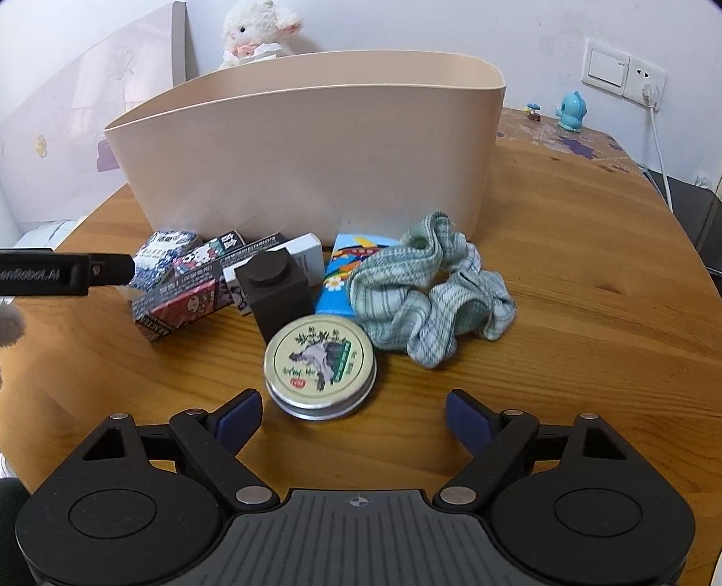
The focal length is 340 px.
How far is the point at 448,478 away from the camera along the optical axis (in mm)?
135

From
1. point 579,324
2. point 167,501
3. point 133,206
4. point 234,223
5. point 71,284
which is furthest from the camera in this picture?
point 133,206

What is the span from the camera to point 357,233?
0.222 metres

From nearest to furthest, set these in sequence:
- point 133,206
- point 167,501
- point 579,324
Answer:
point 167,501 → point 579,324 → point 133,206

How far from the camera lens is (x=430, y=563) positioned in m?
0.039

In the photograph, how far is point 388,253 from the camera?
0.162 m

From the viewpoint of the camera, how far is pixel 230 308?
215mm

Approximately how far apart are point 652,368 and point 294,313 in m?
0.225

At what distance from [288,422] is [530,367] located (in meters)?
0.131

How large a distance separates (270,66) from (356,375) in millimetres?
341

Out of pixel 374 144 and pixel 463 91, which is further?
pixel 374 144

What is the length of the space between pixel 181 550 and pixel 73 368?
9.25 inches

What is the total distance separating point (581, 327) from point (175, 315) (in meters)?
0.256

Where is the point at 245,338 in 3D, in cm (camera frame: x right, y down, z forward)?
(-6.9, 2.6, 19.8)

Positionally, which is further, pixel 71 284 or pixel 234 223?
pixel 234 223

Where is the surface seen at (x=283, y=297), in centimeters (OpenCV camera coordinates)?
(-3.9, 0.2, 17.1)

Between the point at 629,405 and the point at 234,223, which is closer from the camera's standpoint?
the point at 629,405

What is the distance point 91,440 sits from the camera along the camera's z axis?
0.209 ft

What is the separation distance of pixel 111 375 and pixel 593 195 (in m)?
0.464

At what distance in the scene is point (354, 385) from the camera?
0.150 meters

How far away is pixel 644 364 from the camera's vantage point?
0.163m

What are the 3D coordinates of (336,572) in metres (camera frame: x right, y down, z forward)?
(-0.003, 0.039, 0.037)

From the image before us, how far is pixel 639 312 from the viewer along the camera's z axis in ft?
0.631
